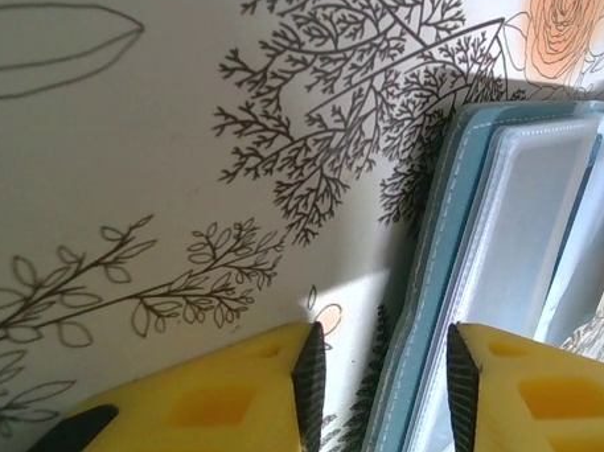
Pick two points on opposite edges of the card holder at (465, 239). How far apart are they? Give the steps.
Real span ~ 9.7 cm
Edge pixels: (365, 438), (574, 101)
Span in pixels = sqrt((574 - 365)**2 + (438 - 101)**2) = 397 px
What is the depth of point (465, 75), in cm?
10.1
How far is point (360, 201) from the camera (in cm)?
9.1
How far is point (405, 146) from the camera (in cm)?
9.5
